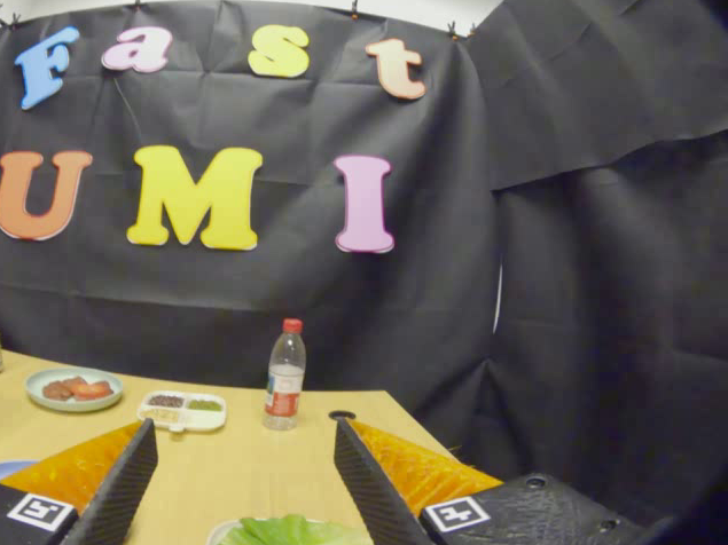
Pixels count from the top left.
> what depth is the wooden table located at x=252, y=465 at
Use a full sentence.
The wooden table located at x=252, y=465 lies at roughly 46.4 cm from the camera.
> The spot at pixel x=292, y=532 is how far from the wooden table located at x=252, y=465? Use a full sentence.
The direct distance between the wooden table located at x=252, y=465 and the spot at pixel x=292, y=532 works out to 21.5 cm.
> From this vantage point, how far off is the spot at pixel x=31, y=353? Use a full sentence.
In this image, the depth of the spot at pixel x=31, y=353 is roughly 70.1 cm.
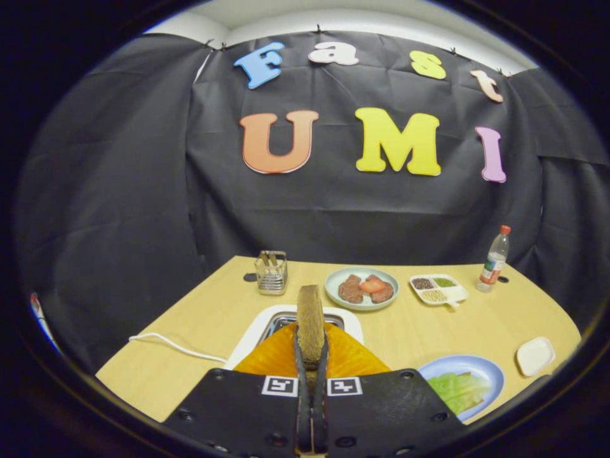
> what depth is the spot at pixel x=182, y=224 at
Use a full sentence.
The spot at pixel x=182, y=224 lies at roughly 75.9 cm from the camera.
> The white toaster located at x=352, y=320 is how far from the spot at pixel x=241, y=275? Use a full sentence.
The direct distance between the spot at pixel x=241, y=275 and the white toaster located at x=352, y=320 works out to 52.0 cm.
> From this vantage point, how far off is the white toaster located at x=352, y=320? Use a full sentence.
In this image, the depth of the white toaster located at x=352, y=320 is roughly 20.3 cm.
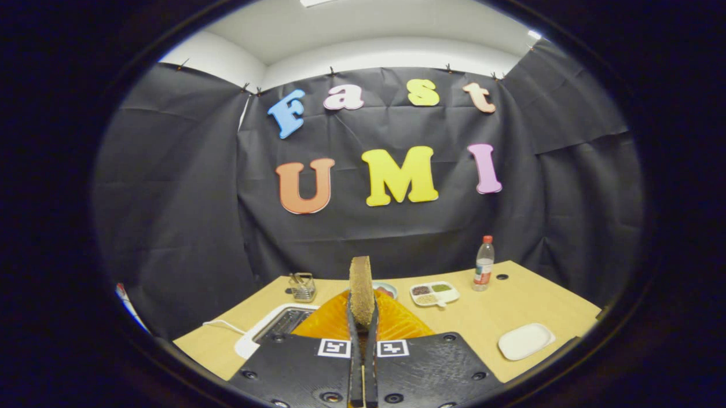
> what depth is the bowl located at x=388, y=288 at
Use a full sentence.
The bowl located at x=388, y=288 lies at roughly 63.7 cm from the camera.
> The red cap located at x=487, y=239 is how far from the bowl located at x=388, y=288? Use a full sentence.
The direct distance between the bowl located at x=388, y=288 and the red cap located at x=487, y=239 works out to 41.8 cm.
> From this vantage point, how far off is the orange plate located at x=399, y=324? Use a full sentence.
In this image, the depth of the orange plate located at x=399, y=324 is roughly 8.3 cm.
